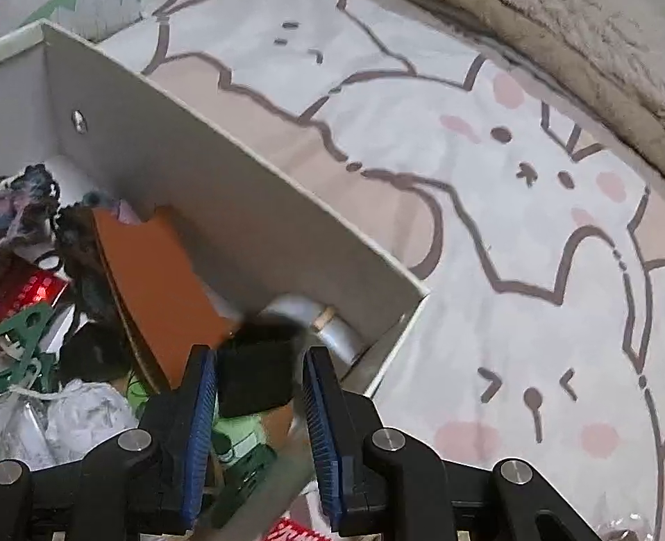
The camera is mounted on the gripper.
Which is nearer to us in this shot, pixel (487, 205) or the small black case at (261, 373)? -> The small black case at (261, 373)
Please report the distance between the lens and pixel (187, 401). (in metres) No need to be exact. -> 0.09 m
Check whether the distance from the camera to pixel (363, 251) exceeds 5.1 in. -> Yep
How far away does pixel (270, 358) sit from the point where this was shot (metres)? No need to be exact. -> 0.10 m
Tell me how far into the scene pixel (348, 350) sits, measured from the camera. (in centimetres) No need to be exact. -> 19 cm
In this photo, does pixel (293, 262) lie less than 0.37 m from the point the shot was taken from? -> Yep
